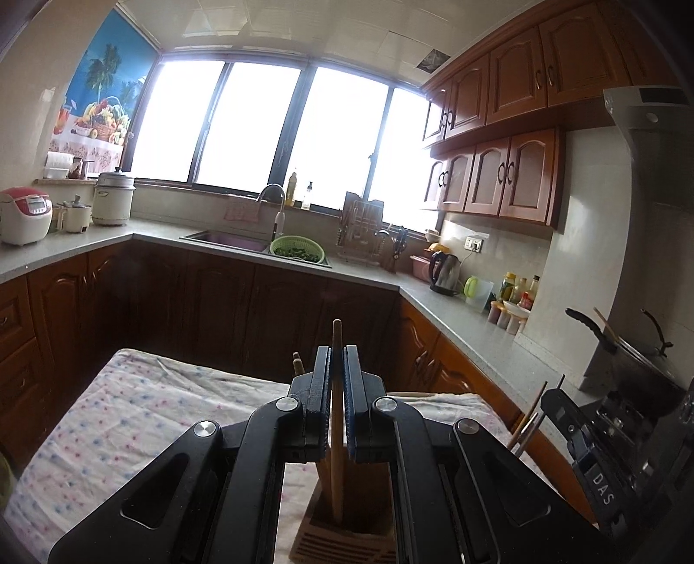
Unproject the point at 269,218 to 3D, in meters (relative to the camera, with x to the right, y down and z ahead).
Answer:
(-0.424, -0.437, 1.699)

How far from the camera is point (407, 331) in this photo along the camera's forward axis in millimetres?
1152

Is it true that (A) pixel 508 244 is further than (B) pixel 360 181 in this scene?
No

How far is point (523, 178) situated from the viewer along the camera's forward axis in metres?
0.87

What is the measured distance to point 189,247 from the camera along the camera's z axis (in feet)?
3.80

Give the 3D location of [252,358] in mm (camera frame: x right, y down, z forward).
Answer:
(-440, 399, 1370)

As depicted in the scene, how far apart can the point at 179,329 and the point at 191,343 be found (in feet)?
0.33

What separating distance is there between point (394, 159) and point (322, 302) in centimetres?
133.5

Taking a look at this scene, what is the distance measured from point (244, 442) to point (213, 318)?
1361mm

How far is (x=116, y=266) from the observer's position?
1.00 m

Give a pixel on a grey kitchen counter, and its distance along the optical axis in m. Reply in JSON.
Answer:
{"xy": [460, 323], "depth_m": 0.935}

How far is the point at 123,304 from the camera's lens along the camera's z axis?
3.647ft

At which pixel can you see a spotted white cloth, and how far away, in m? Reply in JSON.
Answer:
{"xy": [143, 417], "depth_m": 0.278}

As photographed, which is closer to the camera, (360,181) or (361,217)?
(361,217)

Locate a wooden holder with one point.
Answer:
(347,545)

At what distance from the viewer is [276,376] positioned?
1.42 metres

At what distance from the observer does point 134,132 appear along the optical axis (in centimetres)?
147.7

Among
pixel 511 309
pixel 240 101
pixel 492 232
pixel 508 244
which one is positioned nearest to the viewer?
pixel 511 309

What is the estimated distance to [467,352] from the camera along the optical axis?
2.371ft

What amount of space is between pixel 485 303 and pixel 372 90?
5.925 feet

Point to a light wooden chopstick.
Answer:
(336, 430)
